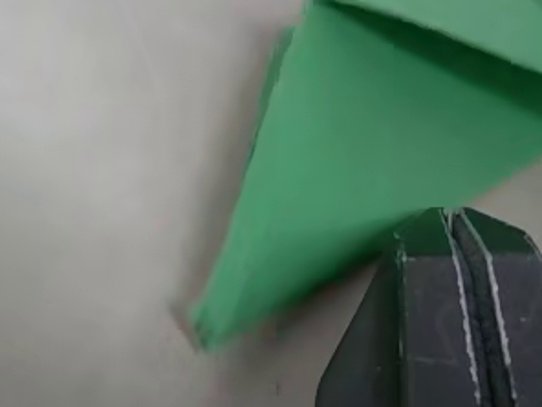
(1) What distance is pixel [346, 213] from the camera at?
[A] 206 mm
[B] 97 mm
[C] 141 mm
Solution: B
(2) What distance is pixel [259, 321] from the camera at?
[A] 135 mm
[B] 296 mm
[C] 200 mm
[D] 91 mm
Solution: D
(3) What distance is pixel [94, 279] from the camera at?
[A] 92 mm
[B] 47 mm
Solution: A
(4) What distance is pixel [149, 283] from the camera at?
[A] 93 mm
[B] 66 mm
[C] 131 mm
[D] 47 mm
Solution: A
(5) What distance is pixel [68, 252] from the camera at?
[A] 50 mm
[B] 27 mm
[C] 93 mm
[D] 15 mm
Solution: C
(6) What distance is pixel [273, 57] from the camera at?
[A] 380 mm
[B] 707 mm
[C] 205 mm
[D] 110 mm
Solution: D
